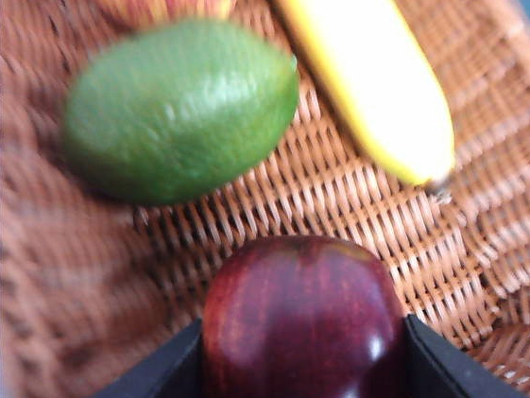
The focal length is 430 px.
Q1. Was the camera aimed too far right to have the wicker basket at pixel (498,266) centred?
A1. No

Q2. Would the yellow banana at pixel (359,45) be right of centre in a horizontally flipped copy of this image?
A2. No

